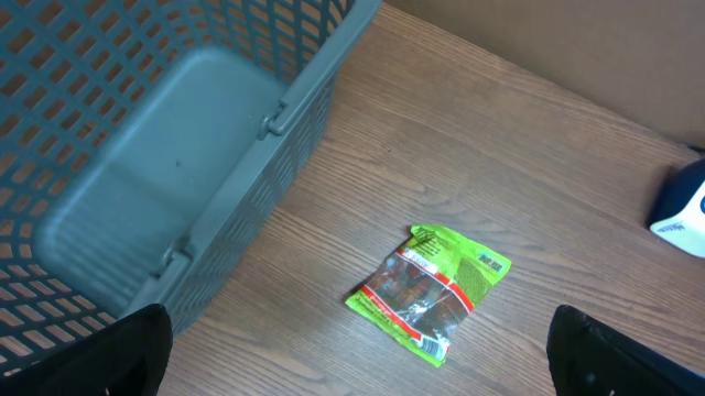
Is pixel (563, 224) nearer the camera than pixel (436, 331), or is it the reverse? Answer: pixel (436, 331)
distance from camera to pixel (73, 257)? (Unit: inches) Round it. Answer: 18
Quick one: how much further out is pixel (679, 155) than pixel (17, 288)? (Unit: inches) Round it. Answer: 7
